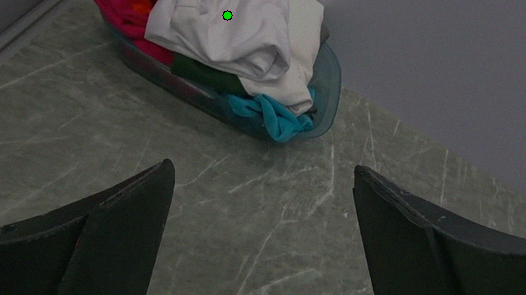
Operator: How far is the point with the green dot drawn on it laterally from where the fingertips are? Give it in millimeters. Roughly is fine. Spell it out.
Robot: Sixty-three millimetres left.
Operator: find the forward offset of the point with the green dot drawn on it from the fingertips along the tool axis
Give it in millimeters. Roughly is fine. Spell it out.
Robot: Three hundred twenty-five millimetres.
